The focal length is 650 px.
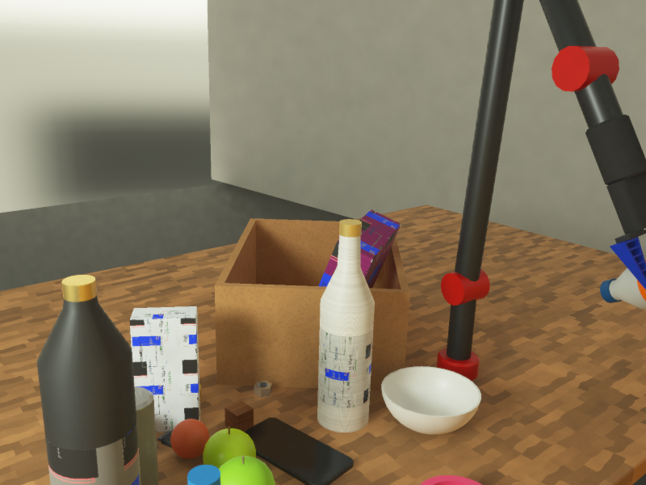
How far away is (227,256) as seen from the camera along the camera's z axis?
167.1 centimetres

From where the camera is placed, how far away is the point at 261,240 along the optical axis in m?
1.39

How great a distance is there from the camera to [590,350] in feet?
3.96

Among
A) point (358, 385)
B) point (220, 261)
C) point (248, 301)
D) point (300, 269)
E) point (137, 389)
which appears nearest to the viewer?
point (137, 389)

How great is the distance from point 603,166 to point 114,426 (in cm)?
61.7

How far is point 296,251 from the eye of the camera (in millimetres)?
1390

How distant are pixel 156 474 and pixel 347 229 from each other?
386 millimetres

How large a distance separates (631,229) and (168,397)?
63.6 cm

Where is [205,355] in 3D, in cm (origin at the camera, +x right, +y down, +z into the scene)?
(-20.7, 19.8, 114.8)

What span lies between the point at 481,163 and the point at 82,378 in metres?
0.64

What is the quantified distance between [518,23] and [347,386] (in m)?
0.56

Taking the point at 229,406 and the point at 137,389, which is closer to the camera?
the point at 137,389

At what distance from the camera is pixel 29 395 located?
1.00 meters

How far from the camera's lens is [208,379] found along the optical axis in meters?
1.07

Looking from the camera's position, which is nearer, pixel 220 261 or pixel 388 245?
pixel 388 245

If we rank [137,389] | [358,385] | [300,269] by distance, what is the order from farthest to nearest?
[300,269]
[358,385]
[137,389]

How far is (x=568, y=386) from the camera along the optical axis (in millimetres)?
1075

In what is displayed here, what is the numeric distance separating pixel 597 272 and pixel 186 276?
1009mm

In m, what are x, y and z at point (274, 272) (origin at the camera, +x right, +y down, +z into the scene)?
(-0.105, 0.065, 1.406)

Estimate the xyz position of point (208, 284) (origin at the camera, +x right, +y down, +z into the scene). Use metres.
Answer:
(-0.259, 0.094, 1.481)

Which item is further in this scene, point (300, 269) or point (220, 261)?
point (220, 261)

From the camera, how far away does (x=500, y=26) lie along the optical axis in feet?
2.97

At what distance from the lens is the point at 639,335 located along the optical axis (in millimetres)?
1277
